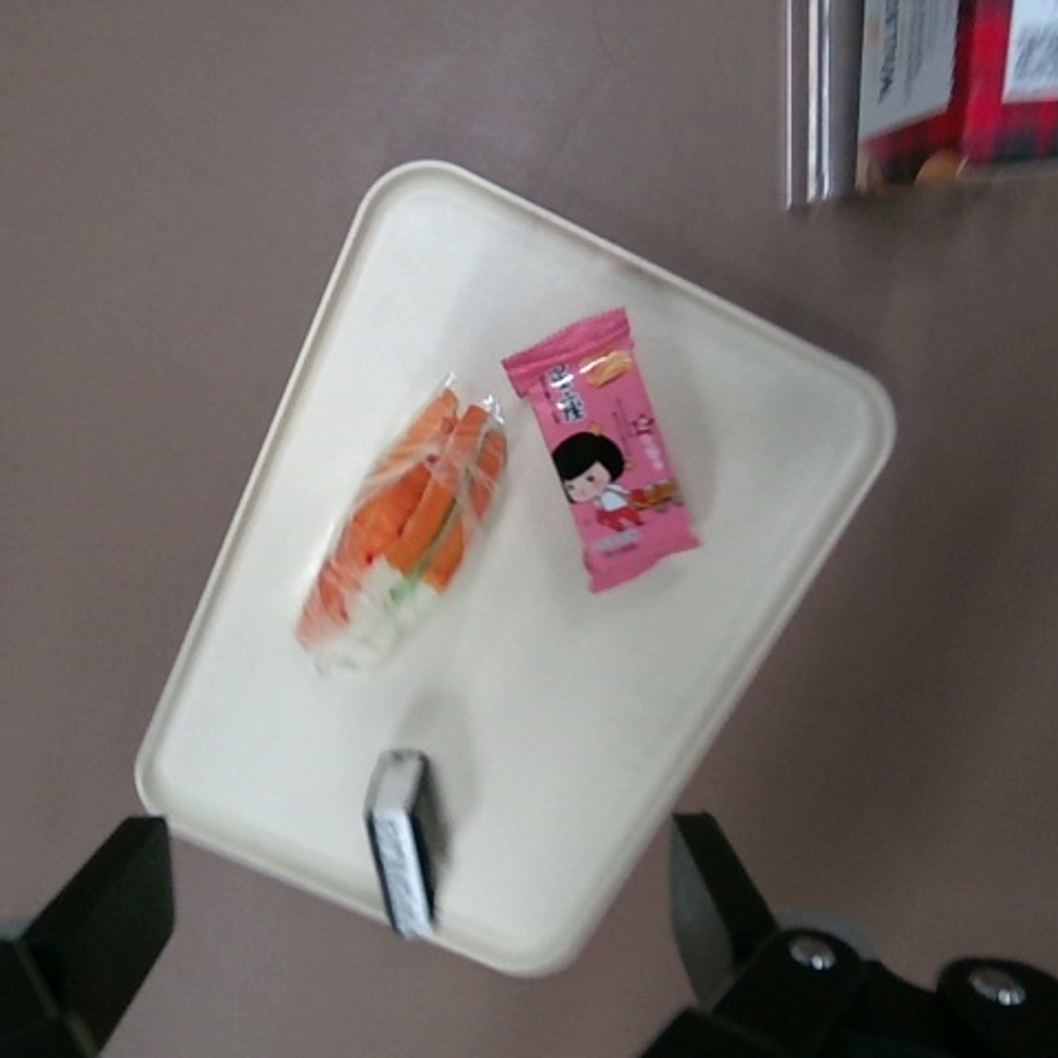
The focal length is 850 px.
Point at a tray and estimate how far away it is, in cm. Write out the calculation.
Location: (693, 640)
Endpoints: (255, 468), (731, 709)
Size in pixels = √((731 − 255)² + (709 − 468)²) = 534 px
Real size ≈ 27.1 cm
Depth = focal length × real size / size in pixels = 850 × 27.1 / 534 = 43.1 cm
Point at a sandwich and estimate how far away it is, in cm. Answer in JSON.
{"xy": [406, 530], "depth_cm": 31.7}
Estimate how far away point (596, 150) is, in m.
0.370
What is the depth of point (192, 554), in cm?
43.6
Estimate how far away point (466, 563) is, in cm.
42.6
